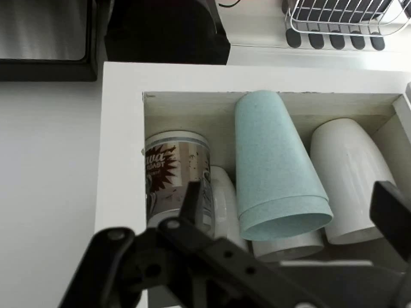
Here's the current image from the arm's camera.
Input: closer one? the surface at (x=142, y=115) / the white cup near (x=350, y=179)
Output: surface at (x=142, y=115)
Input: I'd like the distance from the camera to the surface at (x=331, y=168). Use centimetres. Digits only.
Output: 37.8
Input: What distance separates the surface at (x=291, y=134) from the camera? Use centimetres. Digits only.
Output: 31.2
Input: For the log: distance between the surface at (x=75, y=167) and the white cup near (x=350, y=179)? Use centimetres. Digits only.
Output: 49.1
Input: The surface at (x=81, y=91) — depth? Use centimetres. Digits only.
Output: 68.7
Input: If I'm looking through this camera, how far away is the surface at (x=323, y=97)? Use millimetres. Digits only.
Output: 358
